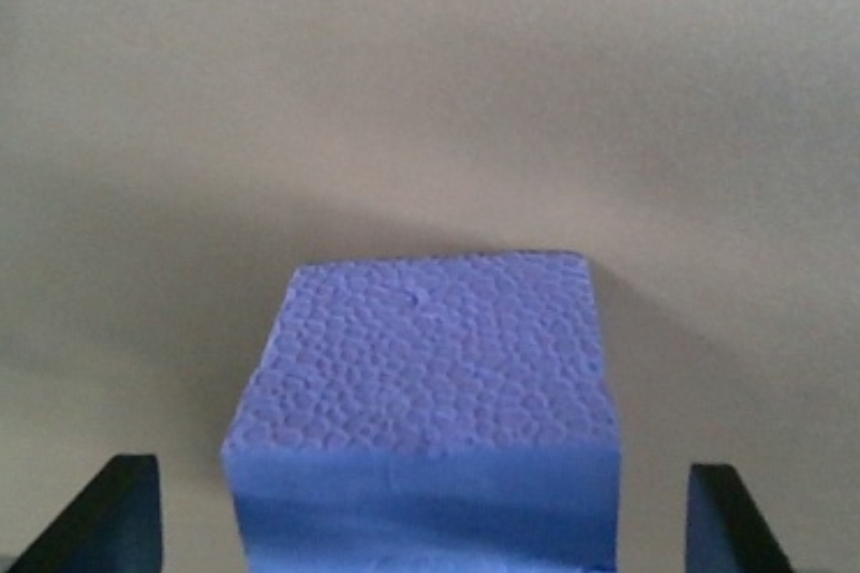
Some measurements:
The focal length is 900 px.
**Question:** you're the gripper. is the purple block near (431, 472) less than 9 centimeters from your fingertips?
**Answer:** Yes.

